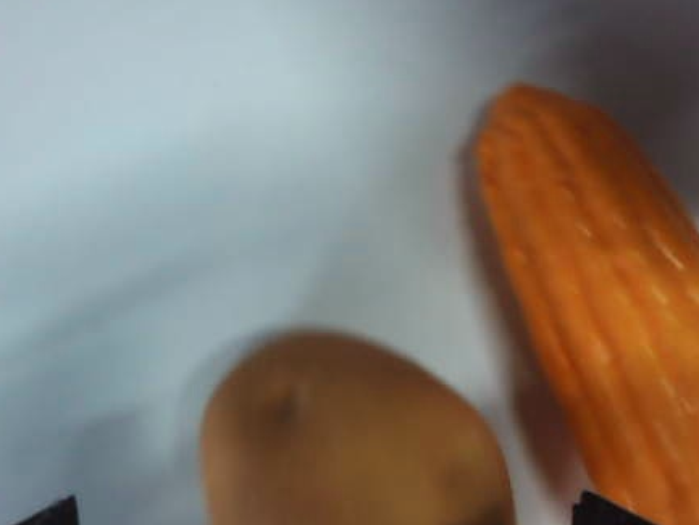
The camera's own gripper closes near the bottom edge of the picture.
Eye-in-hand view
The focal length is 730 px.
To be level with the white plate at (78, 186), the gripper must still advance 10.7 centimetres.
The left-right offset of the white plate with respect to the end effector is 7.4 centimetres left.
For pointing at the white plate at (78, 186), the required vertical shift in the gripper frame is up.
